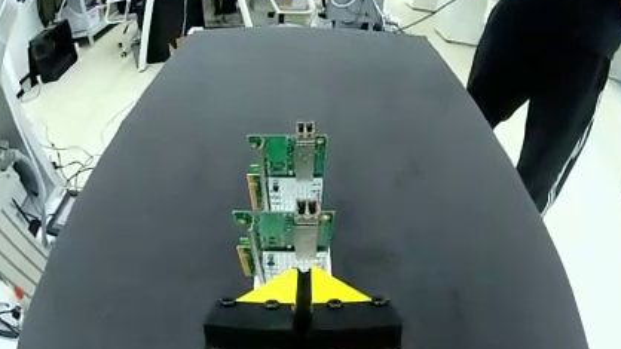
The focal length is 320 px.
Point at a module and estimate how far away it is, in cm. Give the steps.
Position in the image: (288, 174)
Edges: (250, 167), (324, 167)
Apparent size = 324 - 250 = 74 px
Actual size: about 6.4 cm
Distance = focal length * actual size / apparent size = 320 * 6.4 / 74 = 27.7 cm
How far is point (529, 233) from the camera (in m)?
0.34
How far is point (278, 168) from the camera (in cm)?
26.6
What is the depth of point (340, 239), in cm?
34.8
